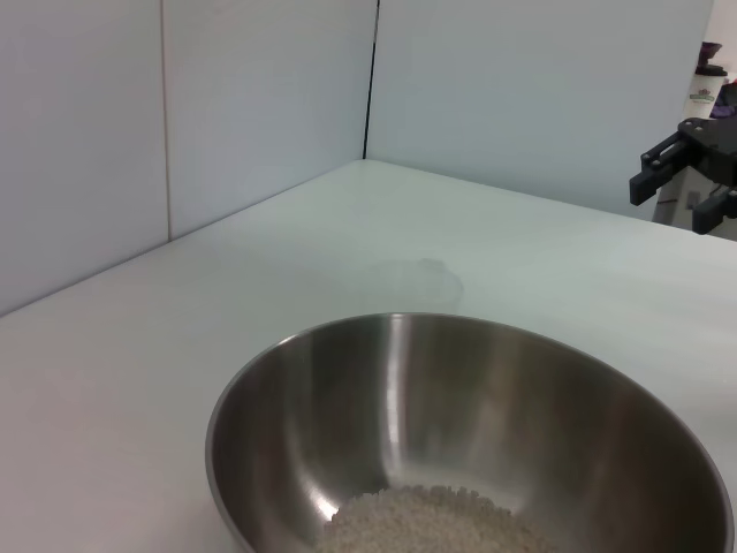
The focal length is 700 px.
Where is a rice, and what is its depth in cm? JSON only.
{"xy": [438, 520], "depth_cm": 37.8}
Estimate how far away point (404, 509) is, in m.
0.383
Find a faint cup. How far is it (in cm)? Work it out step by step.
Position in the image: (417, 278)
Edges: (369, 284), (462, 286)
Size in the image = √((462 − 369)² + (286 − 284)²) = 93 px
Real size ≈ 8.7 cm
Distance from the camera = focal length × real size ÷ size in the image = 700 × 8.7 ÷ 93 = 65.5 cm
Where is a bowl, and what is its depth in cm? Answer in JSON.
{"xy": [461, 386], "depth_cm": 41.5}
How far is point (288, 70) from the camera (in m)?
0.775
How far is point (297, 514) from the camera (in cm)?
36.3
